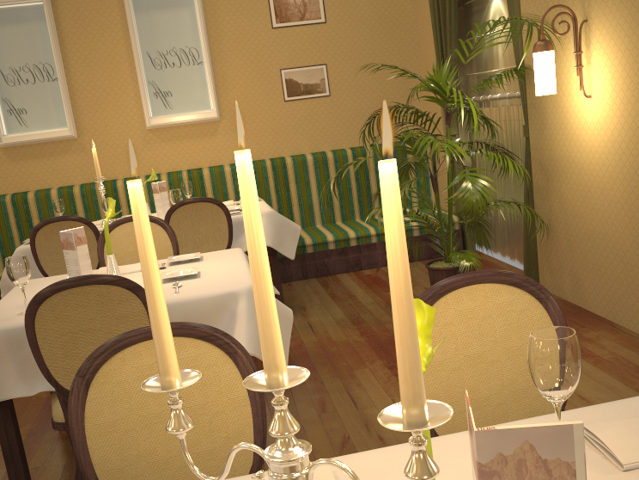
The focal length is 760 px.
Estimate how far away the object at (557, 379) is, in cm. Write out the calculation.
Opposite edges: (559, 325), (559, 420)
Real span ≈ 15.8 cm
Apparent span = 420 - 325 = 95 px
Distance from the camera = focal length × real span / apparent span = 760 × 15.8 / 95 = 126.4 cm
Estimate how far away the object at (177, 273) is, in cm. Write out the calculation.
Opposite edges: (161, 276), (198, 271)
Real span ≈ 16.5 cm
Apparent span = √((198 - 161)² + (276 - 271)²) = 37 px
Distance from the camera = focal length × real span / apparent span = 760 × 16.5 / 37 = 338.9 cm
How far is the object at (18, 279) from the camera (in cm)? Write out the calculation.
Opposite edges: (18, 255), (27, 307)
Real span ≈ 20.5 cm
Apparent span = √((27 - 18)² + (307 - 255)²) = 53 px
Distance from the camera = focal length × real span / apparent span = 760 × 20.5 / 53 = 294.0 cm
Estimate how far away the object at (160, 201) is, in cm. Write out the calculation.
Opposite edges: (158, 181), (164, 218)
Real span ≈ 27.9 cm
Apparent span = √((164 - 158)² + (218 - 181)²) = 37 px
Distance from the camera = focal length × real span / apparent span = 760 × 27.9 / 37 = 573.1 cm
